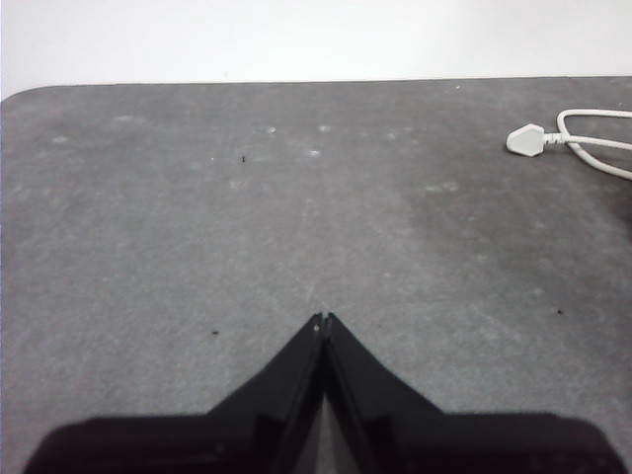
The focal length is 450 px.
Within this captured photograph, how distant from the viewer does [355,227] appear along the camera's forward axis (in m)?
0.368

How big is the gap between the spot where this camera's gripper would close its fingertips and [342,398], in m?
0.032

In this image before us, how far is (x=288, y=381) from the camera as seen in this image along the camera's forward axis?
90 millimetres

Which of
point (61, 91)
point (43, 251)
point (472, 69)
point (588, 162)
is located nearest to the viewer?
point (43, 251)

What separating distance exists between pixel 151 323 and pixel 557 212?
0.336 metres

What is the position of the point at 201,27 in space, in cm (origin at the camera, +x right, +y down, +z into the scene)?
(-17.5, -30.4, 65.1)

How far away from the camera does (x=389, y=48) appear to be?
69.5cm

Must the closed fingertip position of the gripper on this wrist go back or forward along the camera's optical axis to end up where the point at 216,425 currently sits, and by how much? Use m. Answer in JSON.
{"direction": "back", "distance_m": 0.067}

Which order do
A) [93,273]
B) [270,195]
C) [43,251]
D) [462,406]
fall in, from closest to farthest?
1. [462,406]
2. [93,273]
3. [43,251]
4. [270,195]

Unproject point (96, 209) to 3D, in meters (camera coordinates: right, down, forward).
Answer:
(-0.196, -0.024, 0.388)

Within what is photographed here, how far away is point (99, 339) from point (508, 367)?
239 millimetres

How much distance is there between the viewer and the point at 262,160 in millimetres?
470

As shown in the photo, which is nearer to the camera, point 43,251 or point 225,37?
point 43,251

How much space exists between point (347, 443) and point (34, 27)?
0.759 m

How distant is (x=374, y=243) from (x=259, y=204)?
113 millimetres

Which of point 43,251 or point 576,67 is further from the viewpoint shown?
point 576,67

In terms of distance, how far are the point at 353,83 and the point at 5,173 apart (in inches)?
18.48

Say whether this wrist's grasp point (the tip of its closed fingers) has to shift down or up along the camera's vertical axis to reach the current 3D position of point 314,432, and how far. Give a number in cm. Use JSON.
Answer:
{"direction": "down", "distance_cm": 1.7}

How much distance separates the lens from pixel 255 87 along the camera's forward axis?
2.204ft

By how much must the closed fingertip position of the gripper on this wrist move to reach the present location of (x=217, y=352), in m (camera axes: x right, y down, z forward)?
(-0.063, 0.037, 0.139)

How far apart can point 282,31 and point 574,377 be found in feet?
1.962

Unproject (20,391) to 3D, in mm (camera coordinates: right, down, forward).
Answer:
(-162, 82, 240)

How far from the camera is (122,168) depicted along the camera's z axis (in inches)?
17.83

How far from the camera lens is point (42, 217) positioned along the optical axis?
378 mm

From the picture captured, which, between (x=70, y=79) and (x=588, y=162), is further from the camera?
(x=70, y=79)

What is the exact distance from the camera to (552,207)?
1.298 ft

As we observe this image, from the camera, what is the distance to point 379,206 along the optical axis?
39.5cm
